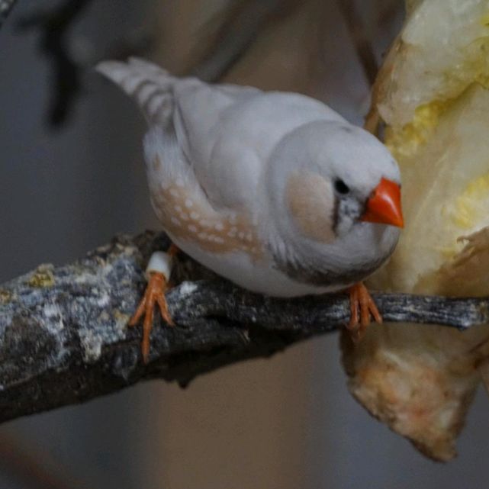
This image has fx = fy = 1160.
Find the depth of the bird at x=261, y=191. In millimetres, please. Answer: ~273 mm
